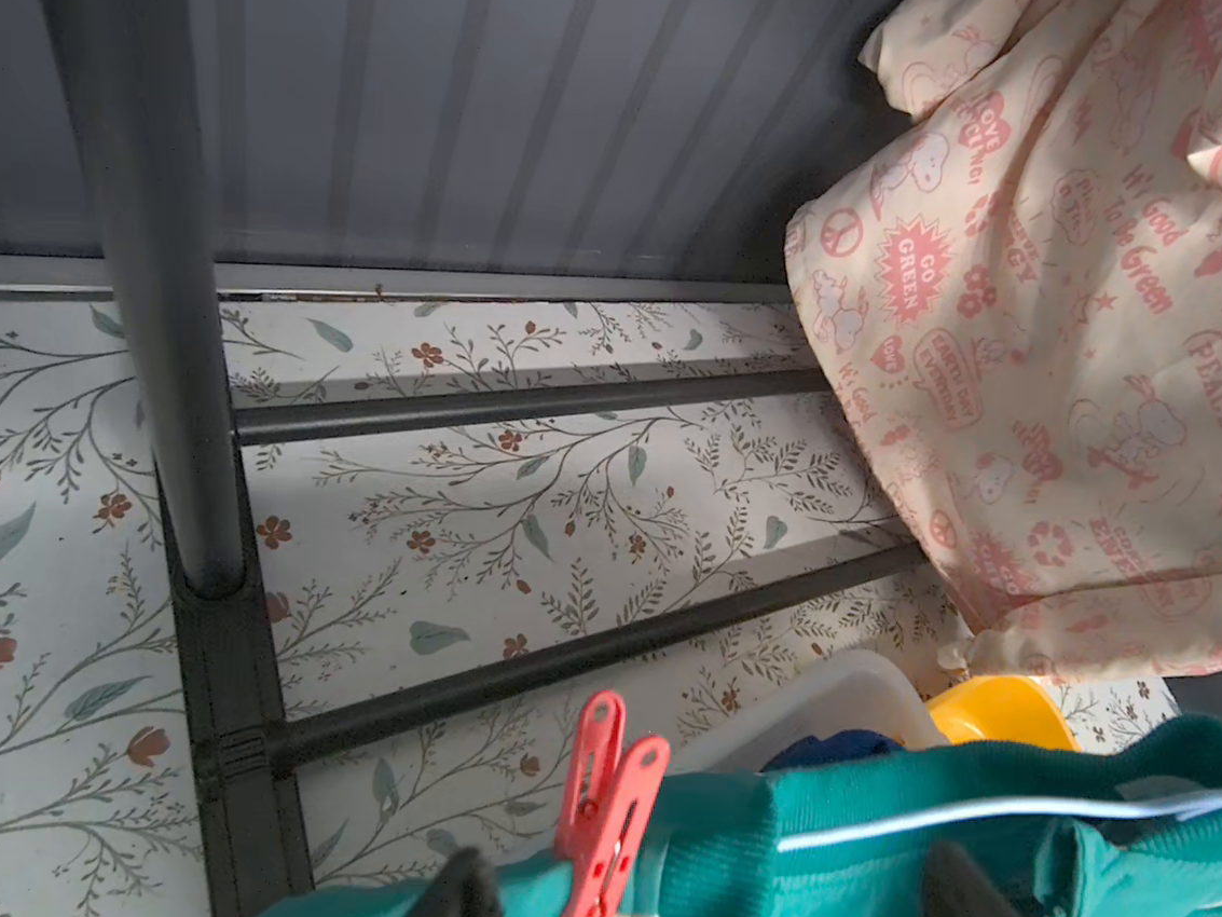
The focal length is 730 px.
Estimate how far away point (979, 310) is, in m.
0.530
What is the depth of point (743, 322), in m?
0.651
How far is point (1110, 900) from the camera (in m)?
0.195
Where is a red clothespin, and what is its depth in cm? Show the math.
Location: (611, 787)
Edge pixels: (558, 818), (641, 837)
Apparent size = sqrt((641 - 558)**2 + (837 - 818)**2) = 85 px
Real size ~ 2.1 cm
Depth = focal length * real size / apparent size = 730 * 2.1 / 85 = 18.0 cm
